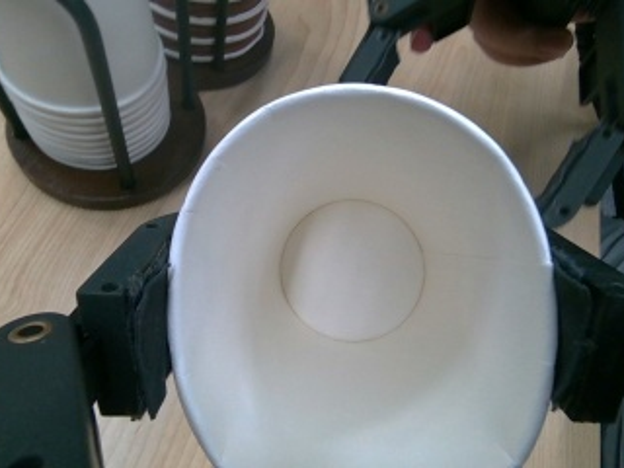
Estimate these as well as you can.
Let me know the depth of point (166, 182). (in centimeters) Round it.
23

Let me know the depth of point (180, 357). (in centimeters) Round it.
8

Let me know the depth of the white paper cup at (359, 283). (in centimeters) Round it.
14

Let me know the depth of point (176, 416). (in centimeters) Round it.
19

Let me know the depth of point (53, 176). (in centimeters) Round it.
21

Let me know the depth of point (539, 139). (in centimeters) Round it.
32

